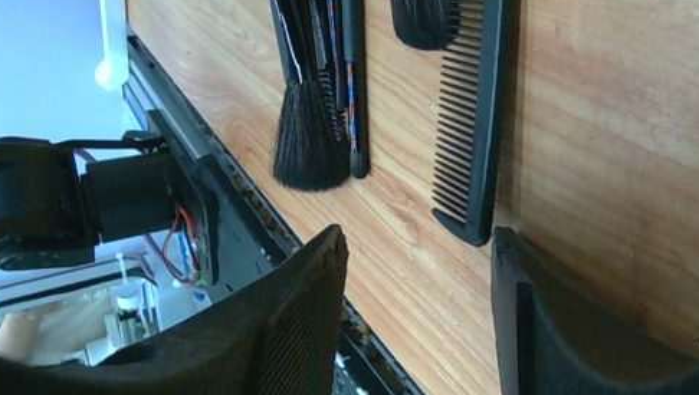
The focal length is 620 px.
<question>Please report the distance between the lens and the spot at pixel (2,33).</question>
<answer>around 69.1 centimeters</answer>
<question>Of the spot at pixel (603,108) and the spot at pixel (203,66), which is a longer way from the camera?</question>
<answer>the spot at pixel (203,66)</answer>
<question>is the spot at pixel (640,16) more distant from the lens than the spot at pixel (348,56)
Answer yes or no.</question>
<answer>no</answer>
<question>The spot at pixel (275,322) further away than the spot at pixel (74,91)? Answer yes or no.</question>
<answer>no</answer>
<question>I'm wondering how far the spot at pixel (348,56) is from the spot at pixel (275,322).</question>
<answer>around 12.2 centimeters</answer>
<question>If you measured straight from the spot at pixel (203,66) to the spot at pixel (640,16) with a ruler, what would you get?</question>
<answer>around 33.2 centimeters</answer>
